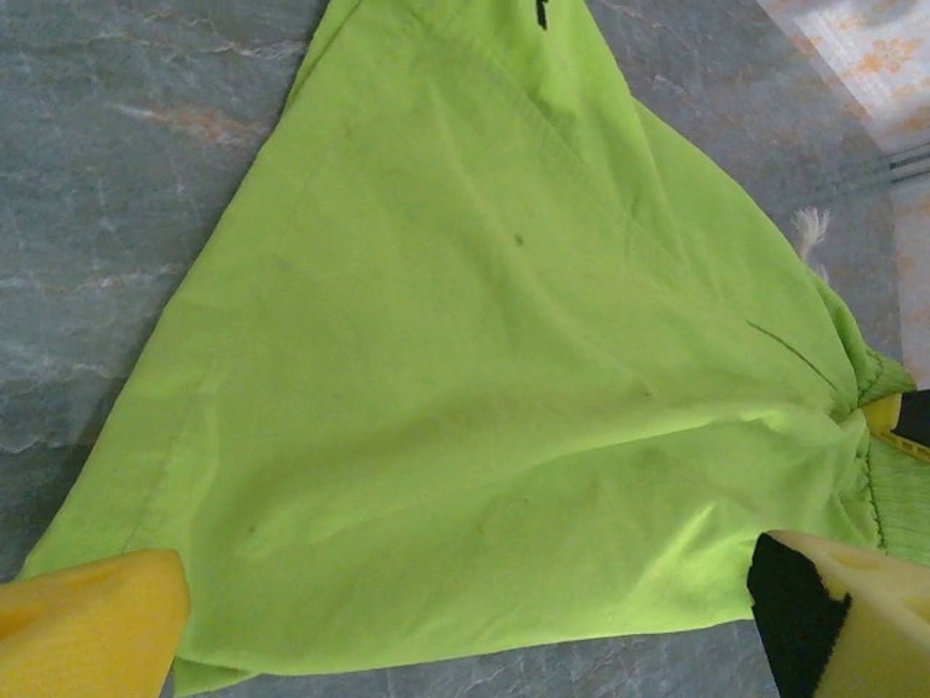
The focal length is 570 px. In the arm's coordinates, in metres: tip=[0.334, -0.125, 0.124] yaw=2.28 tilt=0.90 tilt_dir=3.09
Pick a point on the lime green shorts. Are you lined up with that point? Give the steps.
Lime green shorts: at (480, 407)
Going straight down, the gripper lands at: (251, 508)
Gap right in the picture ≈ 0.085 m
Gap up in the picture ≈ 0.031 m
Picture right, in the arm's axes = (cos(yaw), sin(yaw)) = (cos(2.28), sin(2.28)) = (-0.651, 0.759)
Picture up, in the arm's axes = (-sin(yaw), cos(yaw)) = (-0.759, -0.651)
Move = gap right × picture right + gap up × picture up = 0.085 × (-0.651, 0.759) + 0.031 × (-0.759, -0.651) = (-0.079, 0.044) m
Goal = tip + move = (0.334, -0.125) + (-0.079, 0.044) = (0.255, -0.081) m
Length of the move = √((-0.079)² + 0.044²) = 0.090 m
Lined up (within 0.02 m)? 0.090 ≥ 0.02, so no
